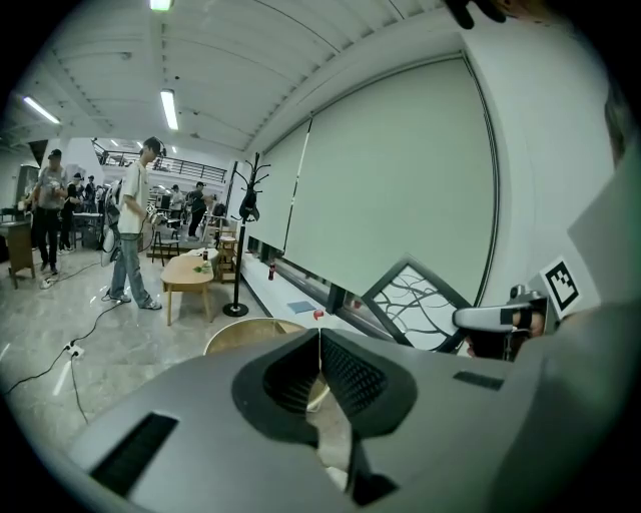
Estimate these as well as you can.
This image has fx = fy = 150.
Operator: camera to the point at (x=273, y=214) distance pls
Measure in m. Format: JSON
Robot: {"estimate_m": 2.08}
Operator: depth from camera for the point at (x=373, y=124)
Measure in m. Format: JSON
Robot: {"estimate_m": 0.94}
Operator: From where this photo was taken, how far away is the point at (x=266, y=163), in m? Format: JSON
Robot: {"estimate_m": 2.60}
Operator: From the camera, how far is the point at (x=204, y=236), in m? Format: JSON
Robot: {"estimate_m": 3.52}
Operator: need distance the point at (x=210, y=137) to the point at (x=273, y=214)
Measure in m. Format: JSON
Robot: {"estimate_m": 2.97}
Operator: Which one is closer up, the point at (x=348, y=219) or the point at (x=312, y=148)? Format: JSON
Robot: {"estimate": "point at (x=348, y=219)"}
Operator: Let me know the depth of the point at (x=210, y=137). Measure in m. Format: JSON
Robot: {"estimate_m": 2.55}
